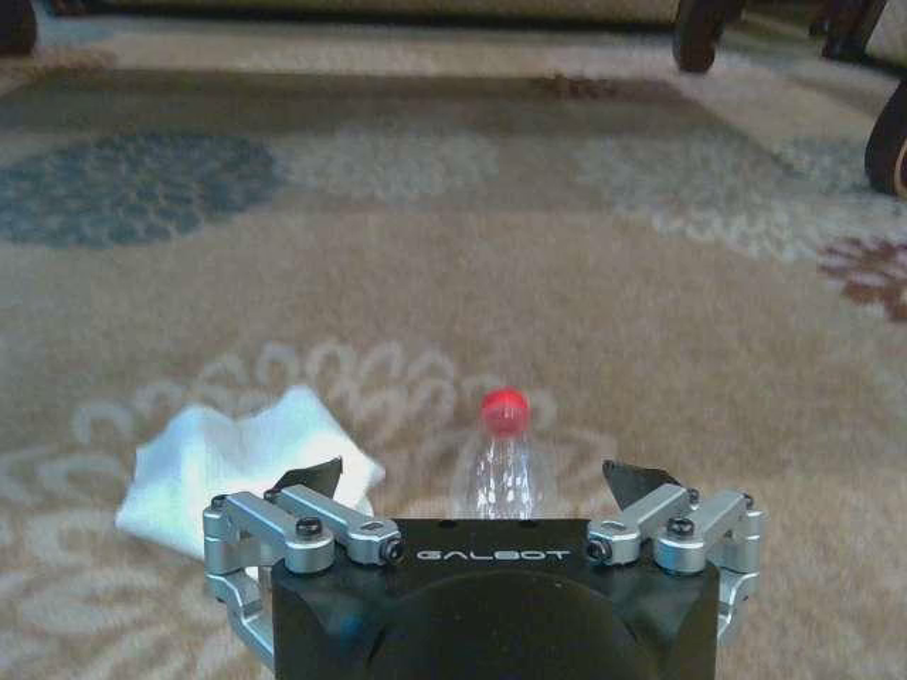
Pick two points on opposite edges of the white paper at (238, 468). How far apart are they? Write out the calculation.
Real span ≈ 14.2 cm
Edges: (122, 502), (348, 438)
Span in the image = sqrt((348 - 122)^2 + (502 - 438)^2) = 235 px
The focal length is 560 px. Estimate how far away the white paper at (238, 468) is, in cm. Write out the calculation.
Distance from the camera = focal length * real span / span in the image = 560 * 14.2 / 235 = 33.8 cm
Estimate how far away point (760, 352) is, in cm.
48.7
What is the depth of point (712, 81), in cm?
126.5
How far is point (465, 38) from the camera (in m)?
1.522
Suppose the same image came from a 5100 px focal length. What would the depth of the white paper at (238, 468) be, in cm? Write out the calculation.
Distance from the camera = focal length * real span / span in the image = 5100 * 14.2 / 235 = 308.2 cm
